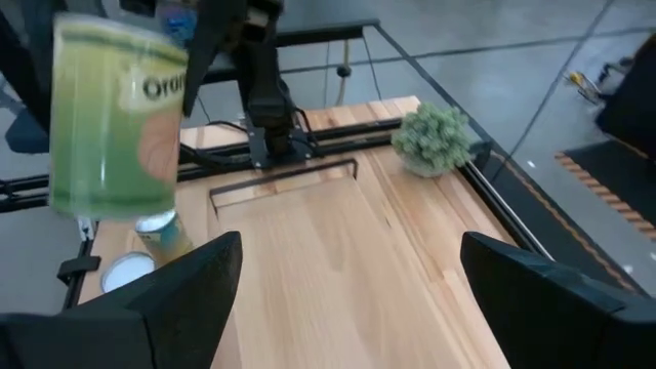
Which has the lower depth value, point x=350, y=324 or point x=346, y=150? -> point x=350, y=324
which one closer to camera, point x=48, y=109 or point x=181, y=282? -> point x=181, y=282
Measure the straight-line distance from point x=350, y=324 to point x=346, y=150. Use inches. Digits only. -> 19
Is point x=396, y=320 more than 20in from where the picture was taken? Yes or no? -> no
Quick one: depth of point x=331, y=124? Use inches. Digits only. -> 33
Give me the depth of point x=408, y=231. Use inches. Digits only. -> 24
